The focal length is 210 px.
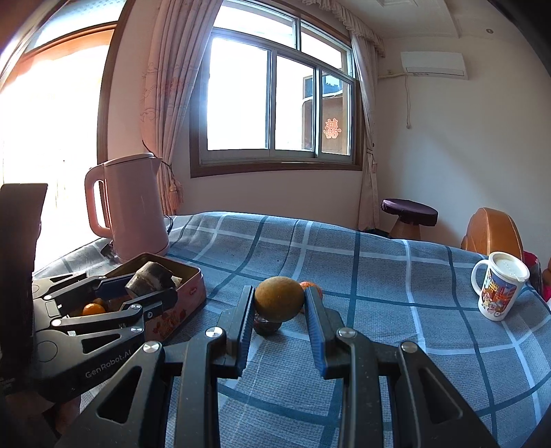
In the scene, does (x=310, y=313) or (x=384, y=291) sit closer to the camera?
(x=310, y=313)

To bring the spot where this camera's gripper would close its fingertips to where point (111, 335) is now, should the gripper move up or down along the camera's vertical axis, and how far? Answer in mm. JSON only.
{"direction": "down", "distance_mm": 17}

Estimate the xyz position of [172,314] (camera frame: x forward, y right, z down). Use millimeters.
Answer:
(232, -134, 97)

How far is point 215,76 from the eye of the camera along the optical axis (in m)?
1.038

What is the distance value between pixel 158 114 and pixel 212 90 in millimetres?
465

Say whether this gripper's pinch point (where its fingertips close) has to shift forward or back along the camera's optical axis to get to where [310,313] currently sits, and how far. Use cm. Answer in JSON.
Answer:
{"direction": "back", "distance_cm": 3.5}

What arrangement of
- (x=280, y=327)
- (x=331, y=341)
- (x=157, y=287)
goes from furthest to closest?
(x=280, y=327) → (x=157, y=287) → (x=331, y=341)

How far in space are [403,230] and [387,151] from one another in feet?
3.397

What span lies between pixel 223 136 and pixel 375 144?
176.6 centimetres

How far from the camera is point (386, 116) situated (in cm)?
197.9

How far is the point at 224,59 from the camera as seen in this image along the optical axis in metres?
1.019

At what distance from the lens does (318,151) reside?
1.779m

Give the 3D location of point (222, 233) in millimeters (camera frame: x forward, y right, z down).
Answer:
(473, -125, -9)

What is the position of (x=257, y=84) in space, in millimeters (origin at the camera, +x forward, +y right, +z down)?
(1253, -146, -1124)

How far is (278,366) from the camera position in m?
0.197

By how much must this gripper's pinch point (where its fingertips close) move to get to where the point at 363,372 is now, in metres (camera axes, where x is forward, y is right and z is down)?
(-0.076, 0.026, 0.006)

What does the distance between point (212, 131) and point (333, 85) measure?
4.598 feet

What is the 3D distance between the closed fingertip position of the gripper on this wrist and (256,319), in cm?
12.9

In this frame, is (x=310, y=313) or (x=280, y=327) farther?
(x=280, y=327)

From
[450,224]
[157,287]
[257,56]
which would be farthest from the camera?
[450,224]

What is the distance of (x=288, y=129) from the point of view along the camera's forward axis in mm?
1571

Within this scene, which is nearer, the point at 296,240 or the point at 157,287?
the point at 157,287

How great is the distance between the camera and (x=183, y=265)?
0.305 m

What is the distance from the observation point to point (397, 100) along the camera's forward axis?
5.915 feet

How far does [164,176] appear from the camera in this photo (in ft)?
3.085

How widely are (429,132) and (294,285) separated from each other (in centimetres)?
256.7

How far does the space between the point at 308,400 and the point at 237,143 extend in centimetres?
146.3
